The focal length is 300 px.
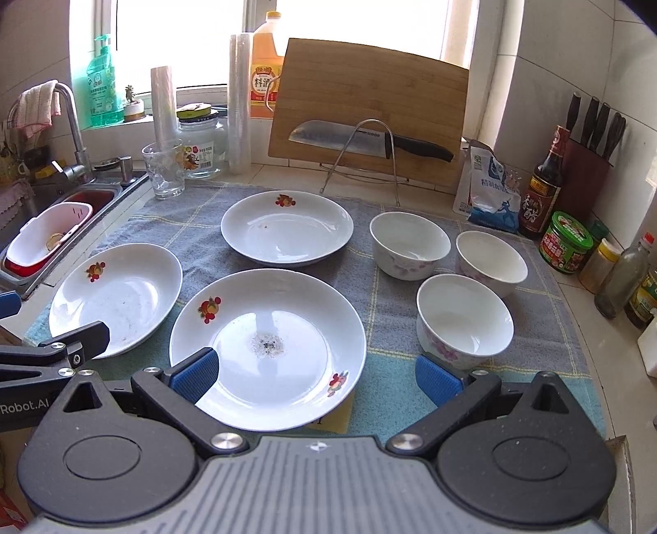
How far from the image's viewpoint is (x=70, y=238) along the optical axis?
0.40 m

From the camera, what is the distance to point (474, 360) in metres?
0.25

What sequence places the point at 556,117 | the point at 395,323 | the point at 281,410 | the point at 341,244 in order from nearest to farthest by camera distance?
the point at 281,410 → the point at 395,323 → the point at 341,244 → the point at 556,117

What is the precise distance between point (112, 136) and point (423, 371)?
2.954ft

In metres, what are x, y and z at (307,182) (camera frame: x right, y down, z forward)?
(-0.022, -0.197, 0.585)

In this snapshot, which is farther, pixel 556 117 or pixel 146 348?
pixel 556 117

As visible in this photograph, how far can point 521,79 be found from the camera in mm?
411

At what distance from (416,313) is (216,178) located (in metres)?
0.47

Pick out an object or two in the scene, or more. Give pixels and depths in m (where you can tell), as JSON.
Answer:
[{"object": "grey checked cloth", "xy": [370, 263], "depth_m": 0.409}, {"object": "tiled desk", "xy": [608, 325]}]

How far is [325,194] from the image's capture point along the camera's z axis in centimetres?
54.3

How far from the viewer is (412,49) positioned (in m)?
0.56

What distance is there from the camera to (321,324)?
0.31 m

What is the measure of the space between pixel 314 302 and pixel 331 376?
8.4 centimetres

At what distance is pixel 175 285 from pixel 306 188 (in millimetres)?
339

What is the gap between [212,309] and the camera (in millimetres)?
305

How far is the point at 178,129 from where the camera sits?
0.52m

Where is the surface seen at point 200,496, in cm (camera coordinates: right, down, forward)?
(-1.8, 3.3, 3.6)

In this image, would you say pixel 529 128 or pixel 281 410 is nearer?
pixel 281 410
